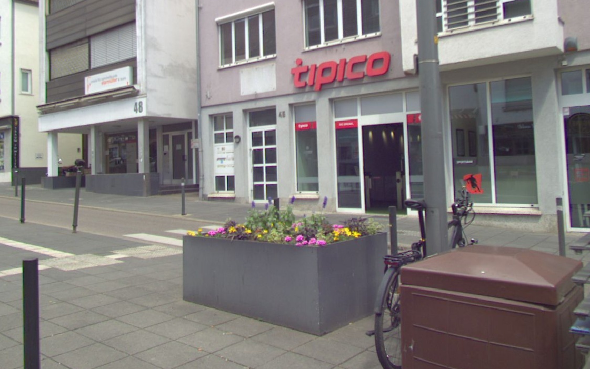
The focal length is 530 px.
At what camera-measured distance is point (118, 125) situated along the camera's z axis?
20937mm

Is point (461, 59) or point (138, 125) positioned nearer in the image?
point (461, 59)

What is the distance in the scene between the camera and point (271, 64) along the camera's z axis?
1502 centimetres

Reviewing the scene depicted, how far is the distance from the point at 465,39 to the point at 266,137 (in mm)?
6458

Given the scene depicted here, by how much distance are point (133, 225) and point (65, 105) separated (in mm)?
11961

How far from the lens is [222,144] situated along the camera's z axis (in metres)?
17.3

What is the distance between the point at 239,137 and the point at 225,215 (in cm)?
309

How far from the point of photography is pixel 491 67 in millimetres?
11590

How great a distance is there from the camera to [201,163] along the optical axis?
20746 mm

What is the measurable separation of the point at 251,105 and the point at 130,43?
6.82 m

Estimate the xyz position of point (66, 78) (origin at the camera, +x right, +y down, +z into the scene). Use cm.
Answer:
(-1015, -451, 2214)

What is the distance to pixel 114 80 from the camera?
19368 mm

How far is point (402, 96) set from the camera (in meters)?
13.0

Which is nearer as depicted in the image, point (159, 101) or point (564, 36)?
point (564, 36)

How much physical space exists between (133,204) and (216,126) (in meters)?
3.58

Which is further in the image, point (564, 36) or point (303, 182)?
point (303, 182)

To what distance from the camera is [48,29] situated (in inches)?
885

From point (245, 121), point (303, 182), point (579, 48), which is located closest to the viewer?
point (579, 48)

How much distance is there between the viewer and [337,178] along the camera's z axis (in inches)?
557

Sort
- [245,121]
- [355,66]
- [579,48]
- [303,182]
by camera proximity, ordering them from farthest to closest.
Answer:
[245,121] > [303,182] > [355,66] > [579,48]

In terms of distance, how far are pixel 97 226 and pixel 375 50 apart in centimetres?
778

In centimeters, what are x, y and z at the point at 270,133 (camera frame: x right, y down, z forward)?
(-84, -169, 1780)

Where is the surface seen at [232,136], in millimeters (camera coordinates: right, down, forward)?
(-2142, -1584, 17752)
